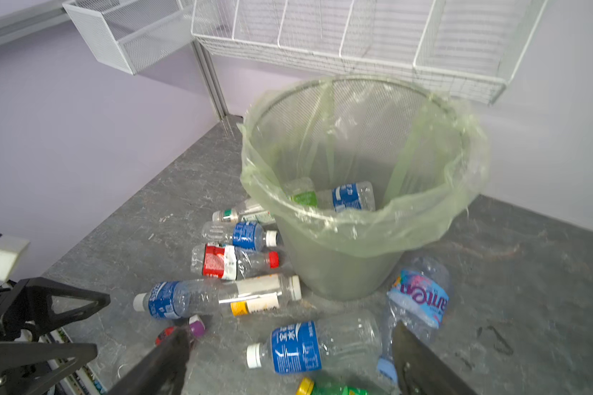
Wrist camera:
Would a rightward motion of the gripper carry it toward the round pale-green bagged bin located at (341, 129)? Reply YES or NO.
YES
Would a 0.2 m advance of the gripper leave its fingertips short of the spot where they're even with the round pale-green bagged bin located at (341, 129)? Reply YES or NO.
YES
